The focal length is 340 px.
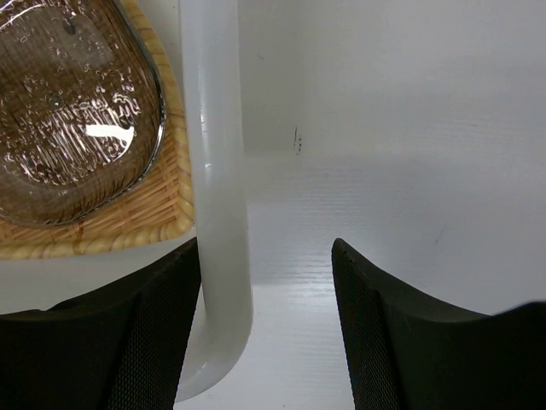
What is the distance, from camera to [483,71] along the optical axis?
9.36 inches

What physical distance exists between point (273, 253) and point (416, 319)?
20.0 cm

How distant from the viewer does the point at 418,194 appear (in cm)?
25.4

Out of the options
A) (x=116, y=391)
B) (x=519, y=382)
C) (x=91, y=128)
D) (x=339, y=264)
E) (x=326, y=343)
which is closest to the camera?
(x=519, y=382)

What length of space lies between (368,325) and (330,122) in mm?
179

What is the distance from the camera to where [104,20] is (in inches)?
7.90

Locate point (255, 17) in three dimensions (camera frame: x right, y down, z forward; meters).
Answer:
(-0.017, -0.126, 0.226)

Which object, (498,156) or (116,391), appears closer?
(116,391)

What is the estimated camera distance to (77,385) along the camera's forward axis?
0.062m

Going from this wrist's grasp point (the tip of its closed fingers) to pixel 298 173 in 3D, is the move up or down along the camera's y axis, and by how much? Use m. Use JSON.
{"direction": "up", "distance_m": 0.040}

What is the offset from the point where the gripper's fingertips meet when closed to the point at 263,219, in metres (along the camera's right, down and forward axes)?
(-0.007, -0.007, 0.104)

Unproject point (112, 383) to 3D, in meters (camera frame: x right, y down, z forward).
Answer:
(-0.036, 0.039, 0.071)

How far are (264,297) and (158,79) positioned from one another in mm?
175

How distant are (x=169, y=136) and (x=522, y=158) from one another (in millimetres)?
260

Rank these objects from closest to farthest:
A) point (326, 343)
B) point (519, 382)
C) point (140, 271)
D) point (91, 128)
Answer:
1. point (519, 382)
2. point (140, 271)
3. point (91, 128)
4. point (326, 343)

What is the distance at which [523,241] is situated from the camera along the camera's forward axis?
264mm

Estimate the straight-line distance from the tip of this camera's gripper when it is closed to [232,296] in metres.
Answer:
0.027

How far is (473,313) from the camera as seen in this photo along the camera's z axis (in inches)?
3.02

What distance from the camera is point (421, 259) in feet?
0.868

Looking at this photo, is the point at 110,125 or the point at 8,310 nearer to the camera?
the point at 110,125

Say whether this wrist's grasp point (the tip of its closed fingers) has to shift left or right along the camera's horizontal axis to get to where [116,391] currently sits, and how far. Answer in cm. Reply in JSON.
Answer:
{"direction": "left", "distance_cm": 3.0}

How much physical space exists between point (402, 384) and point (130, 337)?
60mm

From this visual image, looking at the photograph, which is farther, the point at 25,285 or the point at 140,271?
the point at 25,285

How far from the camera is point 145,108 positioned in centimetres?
21.4

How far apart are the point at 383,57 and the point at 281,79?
0.074 meters

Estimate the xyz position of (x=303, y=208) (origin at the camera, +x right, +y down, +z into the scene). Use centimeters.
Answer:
(1.7, 0.5, 25.2)

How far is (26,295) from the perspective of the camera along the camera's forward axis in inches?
10.17
